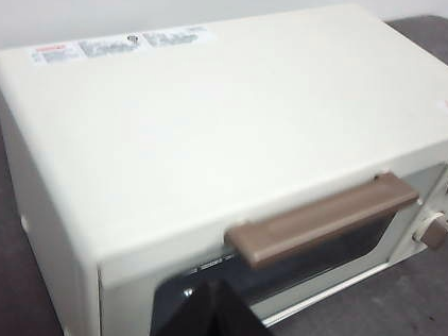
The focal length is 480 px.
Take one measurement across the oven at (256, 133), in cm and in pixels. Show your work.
Physical size ≈ 27.1 cm
Edges: (215, 23), (319, 301)
Size in the image = sqrt((319 - 215)^2 + (301 - 23)^2) = 297 px
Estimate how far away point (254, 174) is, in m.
0.289
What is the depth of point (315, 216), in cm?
29.0
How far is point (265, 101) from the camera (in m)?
0.351
